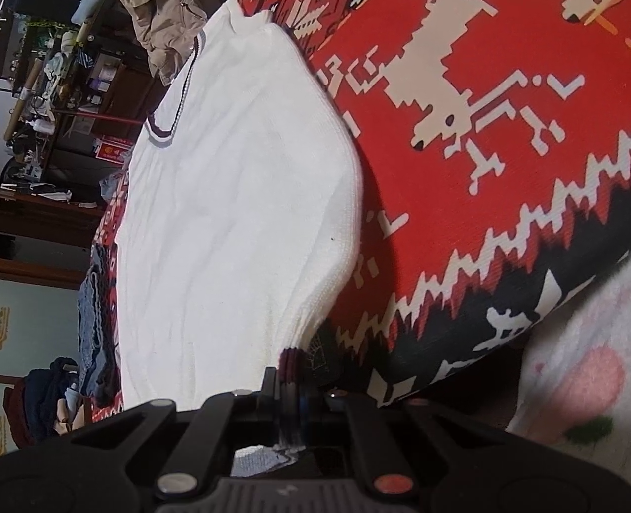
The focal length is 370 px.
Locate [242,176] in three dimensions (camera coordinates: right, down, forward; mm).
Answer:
(-58, -64, 287)

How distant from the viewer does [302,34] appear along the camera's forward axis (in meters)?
0.281

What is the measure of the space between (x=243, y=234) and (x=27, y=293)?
2131 millimetres

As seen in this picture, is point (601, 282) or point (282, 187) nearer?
point (601, 282)

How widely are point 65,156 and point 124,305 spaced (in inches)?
98.88

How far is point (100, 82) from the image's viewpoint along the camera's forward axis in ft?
5.241

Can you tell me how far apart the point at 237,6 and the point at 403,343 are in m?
0.458

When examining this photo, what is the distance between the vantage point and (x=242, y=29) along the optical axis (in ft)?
1.164

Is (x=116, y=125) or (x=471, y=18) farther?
(x=116, y=125)

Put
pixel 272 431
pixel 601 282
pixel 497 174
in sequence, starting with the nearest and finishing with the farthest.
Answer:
pixel 272 431
pixel 601 282
pixel 497 174

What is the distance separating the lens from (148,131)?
0.560m

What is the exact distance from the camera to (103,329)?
20.61 inches

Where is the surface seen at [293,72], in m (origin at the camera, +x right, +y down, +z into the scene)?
(-0.014, -0.143, 0.261)

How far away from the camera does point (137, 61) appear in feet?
5.147

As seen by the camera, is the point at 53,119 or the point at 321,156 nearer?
the point at 321,156

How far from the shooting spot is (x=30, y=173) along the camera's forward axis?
190.7 cm

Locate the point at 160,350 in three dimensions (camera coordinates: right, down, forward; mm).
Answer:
(-160, 96, 348)

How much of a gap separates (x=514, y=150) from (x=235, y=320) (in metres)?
0.207

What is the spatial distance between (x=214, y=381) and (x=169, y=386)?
9.1 cm

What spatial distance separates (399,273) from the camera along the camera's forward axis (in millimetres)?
175

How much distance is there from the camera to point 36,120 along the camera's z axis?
1.622 metres

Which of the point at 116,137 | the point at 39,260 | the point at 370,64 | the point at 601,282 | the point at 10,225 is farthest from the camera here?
the point at 39,260

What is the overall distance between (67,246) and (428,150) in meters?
3.631
